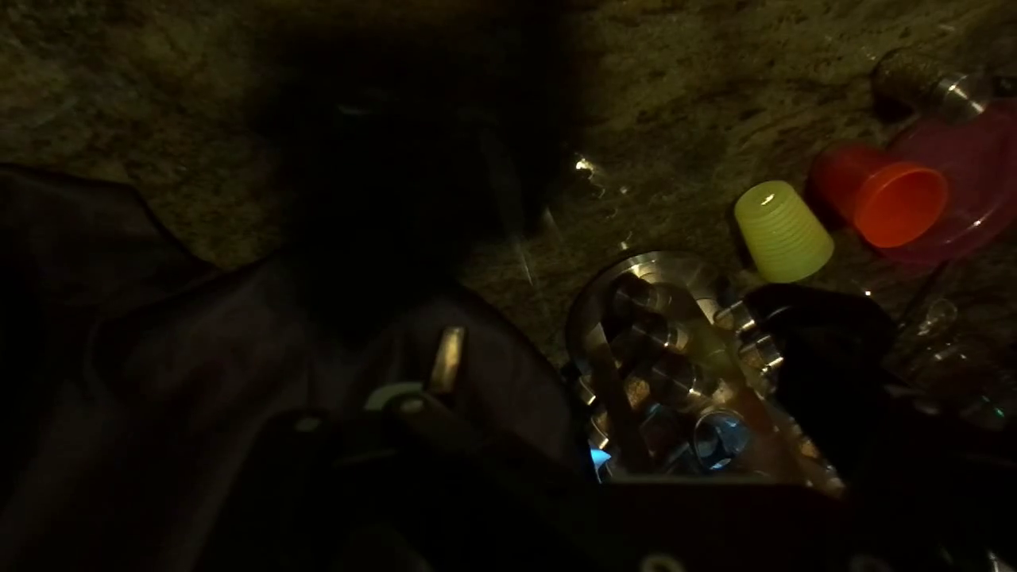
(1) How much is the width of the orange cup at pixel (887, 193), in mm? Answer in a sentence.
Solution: Measured across, the orange cup at pixel (887, 193) comes to 79 mm.
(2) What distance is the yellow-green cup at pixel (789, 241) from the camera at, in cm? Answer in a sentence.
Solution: The distance between the lens and the yellow-green cup at pixel (789, 241) is 56.7 cm.
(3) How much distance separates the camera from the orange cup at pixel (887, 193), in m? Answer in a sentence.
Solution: The distance between the lens and the orange cup at pixel (887, 193) is 0.518 m.
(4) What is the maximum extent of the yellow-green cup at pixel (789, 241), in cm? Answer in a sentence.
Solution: The longest visible dimension of the yellow-green cup at pixel (789, 241) is 10.3 cm.
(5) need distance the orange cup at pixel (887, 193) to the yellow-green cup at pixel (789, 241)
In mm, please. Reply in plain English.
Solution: Straight-line distance, the orange cup at pixel (887, 193) to the yellow-green cup at pixel (789, 241): 89 mm.
